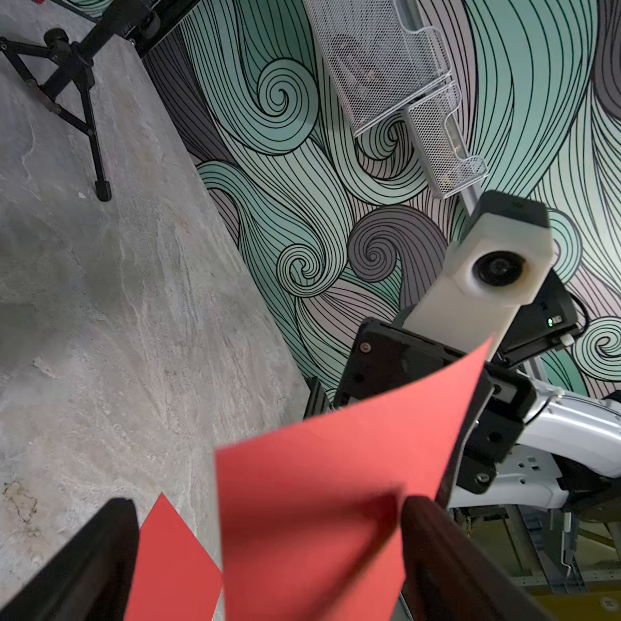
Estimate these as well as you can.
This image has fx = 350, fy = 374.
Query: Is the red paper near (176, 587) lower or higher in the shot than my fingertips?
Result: lower
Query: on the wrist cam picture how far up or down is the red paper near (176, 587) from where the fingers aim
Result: down 25.9 cm
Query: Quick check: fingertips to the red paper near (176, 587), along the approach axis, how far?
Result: 11.5 cm
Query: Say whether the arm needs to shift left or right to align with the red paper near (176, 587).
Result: left
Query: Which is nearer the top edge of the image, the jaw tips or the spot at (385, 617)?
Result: the jaw tips
